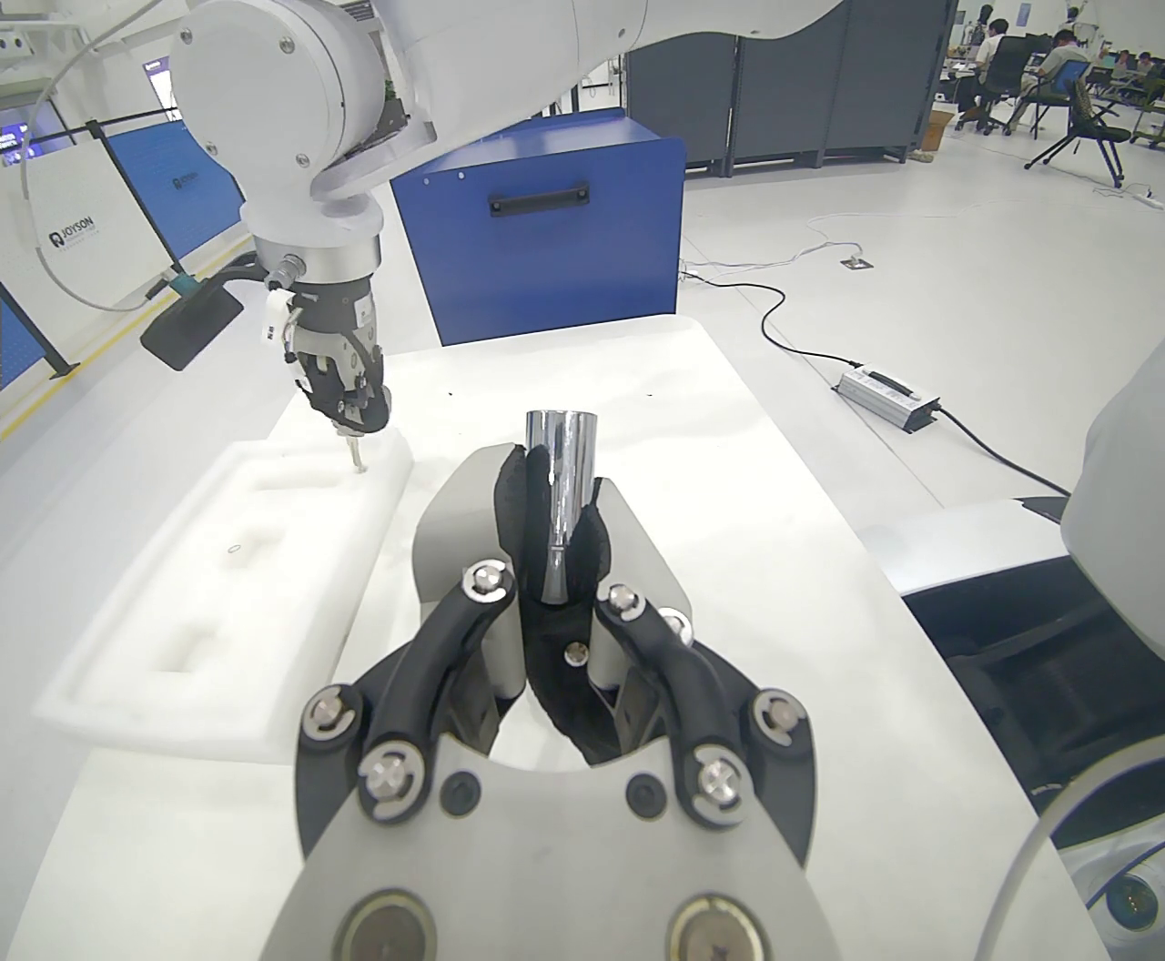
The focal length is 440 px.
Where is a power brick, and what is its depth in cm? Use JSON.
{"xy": [887, 398], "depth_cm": 129.3}
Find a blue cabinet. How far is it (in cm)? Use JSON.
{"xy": [545, 227], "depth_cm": 62.3}
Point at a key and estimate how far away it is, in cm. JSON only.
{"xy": [355, 457], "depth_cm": 40.9}
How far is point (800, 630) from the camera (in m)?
0.293
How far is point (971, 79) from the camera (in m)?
4.167
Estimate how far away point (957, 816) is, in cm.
20.6
